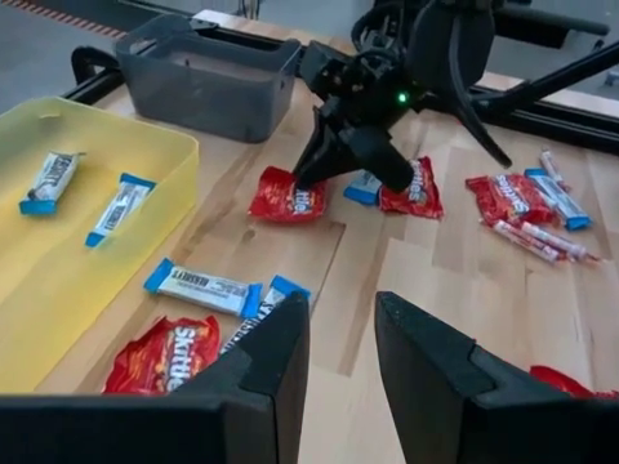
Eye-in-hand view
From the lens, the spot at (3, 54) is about 239.0 cm away.
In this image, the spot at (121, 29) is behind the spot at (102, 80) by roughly 225.3 cm.
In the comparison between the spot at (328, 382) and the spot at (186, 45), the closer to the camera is the spot at (328, 382).
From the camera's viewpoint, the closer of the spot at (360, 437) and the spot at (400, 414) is the spot at (400, 414).
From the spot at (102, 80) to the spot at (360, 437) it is 52.1 cm.
